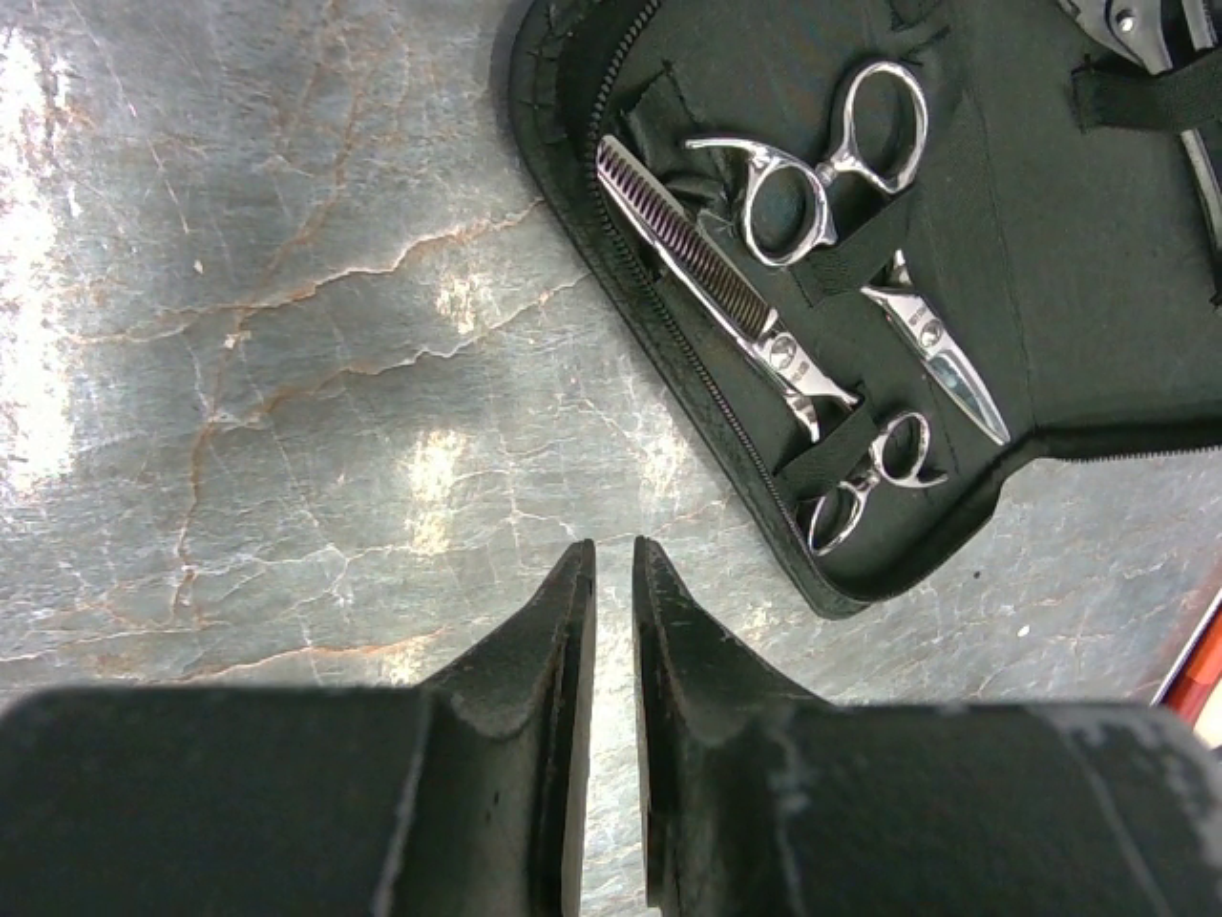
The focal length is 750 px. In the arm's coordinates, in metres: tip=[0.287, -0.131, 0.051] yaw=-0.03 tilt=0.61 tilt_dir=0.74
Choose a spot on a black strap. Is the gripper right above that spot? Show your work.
Black strap: at (1180, 100)
Spot straight below the gripper: (535, 466)
Error right in the image ≈ 0.158 m
Error up in the image ≈ 0.081 m
Image right, in the arm's axes = (cos(yaw), sin(yaw)) = (cos(-0.03), sin(-0.03)) = (1.000, -0.030)
Image up, in the arm's axes = (-sin(yaw), cos(yaw)) = (0.030, 1.000)
Move = error right × image right + error up × image up = 0.158 × (1.000, -0.030) + 0.081 × (0.030, 1.000) = (0.160, 0.076) m
Target = tip + move = (0.287, -0.131) + (0.160, 0.076) = (0.447, -0.055) m
Distance to move = √(0.160² + 0.076²) = 0.177 m
Lined up (within 0.02 m)? 0.177 ≥ 0.02, so no
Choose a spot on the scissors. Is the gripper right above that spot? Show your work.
Scissors: at (905, 306)
Spot straight below the gripper: (535, 466)
Error right in the image ≈ 0.105 m
Error up in the image ≈ 0.030 m
Image right, in the arm's axes = (cos(yaw), sin(yaw)) = (cos(-0.03), sin(-0.03)) = (1.000, -0.030)
Image up, in the arm's axes = (-sin(yaw), cos(yaw)) = (0.030, 1.000)
Move = error right × image right + error up × image up = 0.105 × (1.000, -0.030) + 0.030 × (0.030, 1.000) = (0.106, 0.027) m
Target = tip + move = (0.287, -0.131) + (0.106, 0.027) = (0.393, -0.104) m
Distance to move = √(0.106² + 0.027²) = 0.109 m
Lined up (within 0.02 m)? 0.109 ≥ 0.02, so no
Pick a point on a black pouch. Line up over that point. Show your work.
Black pouch: at (1054, 239)
Spot straight below the gripper: (535, 466)
Error right in the image ≈ 0.168 m
Error up in the image ≈ 0.043 m
Image right, in the arm's axes = (cos(yaw), sin(yaw)) = (cos(-0.03), sin(-0.03)) = (1.000, -0.030)
Image up, in the arm's axes = (-sin(yaw), cos(yaw)) = (0.030, 1.000)
Move = error right × image right + error up × image up = 0.168 × (1.000, -0.030) + 0.043 × (0.030, 1.000) = (0.169, 0.038) m
Target = tip + move = (0.287, -0.131) + (0.169, 0.038) = (0.456, -0.093) m
Distance to move = √(0.169² + 0.038²) = 0.173 m
Already lined up (within 0.02 m)? 0.173 ≥ 0.02, so no
